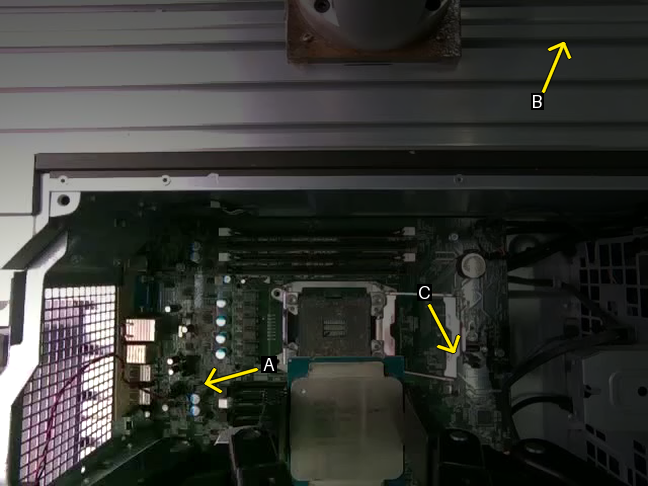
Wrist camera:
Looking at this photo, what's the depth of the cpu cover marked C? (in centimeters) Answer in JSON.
{"estimate_cm": 32.3}
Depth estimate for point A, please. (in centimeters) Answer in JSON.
{"estimate_cm": 32.9}
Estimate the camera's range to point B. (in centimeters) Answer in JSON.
{"estimate_cm": 35.8}
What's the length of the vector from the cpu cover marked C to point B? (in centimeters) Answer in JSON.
{"estimate_cm": 29.3}
